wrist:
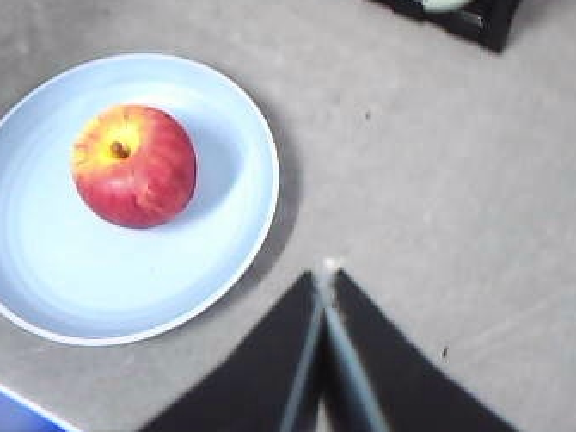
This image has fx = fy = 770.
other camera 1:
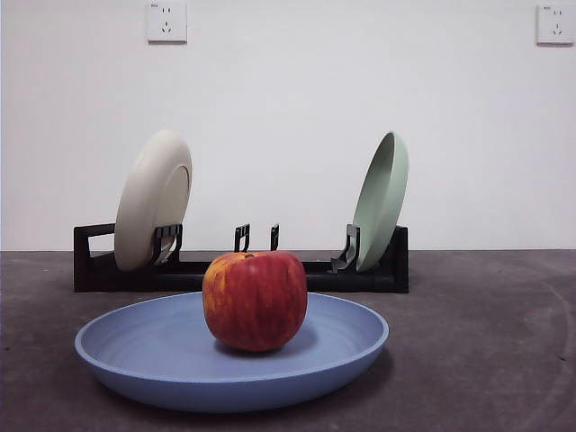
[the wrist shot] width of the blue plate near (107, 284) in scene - 20.0 centimeters
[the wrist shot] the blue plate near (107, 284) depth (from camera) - 47.5 centimeters
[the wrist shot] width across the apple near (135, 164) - 7.1 centimeters
